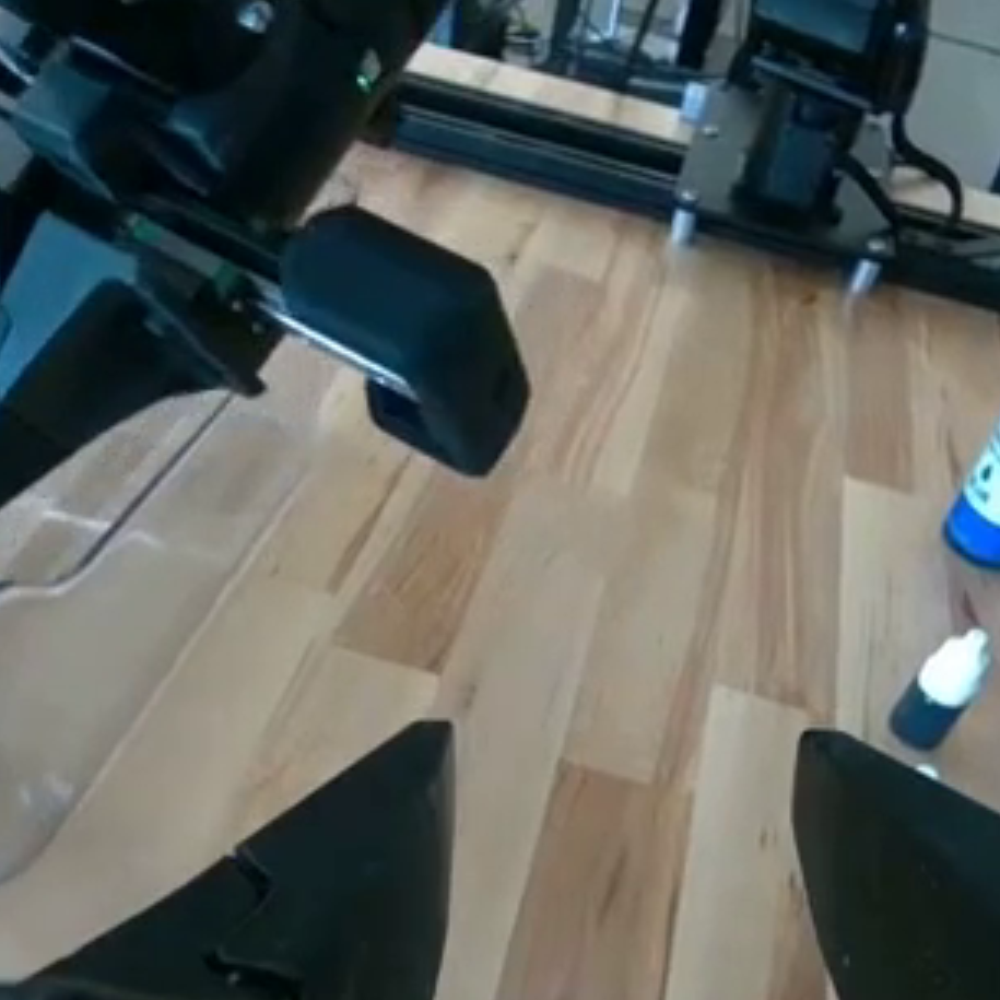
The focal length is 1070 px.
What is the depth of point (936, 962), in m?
0.078
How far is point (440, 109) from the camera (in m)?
0.652
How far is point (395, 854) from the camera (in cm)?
7.6
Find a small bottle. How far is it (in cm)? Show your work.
Position in the image: (952, 670)
Edges: (907, 743), (981, 631)
Span in pixels = sqrt((981 - 907)**2 + (743 - 631)**2) = 134 px
Real span ~ 4.7 cm
Depth = focal length * real span / span in pixels = 1070 * 4.7 / 134 = 37.5 cm
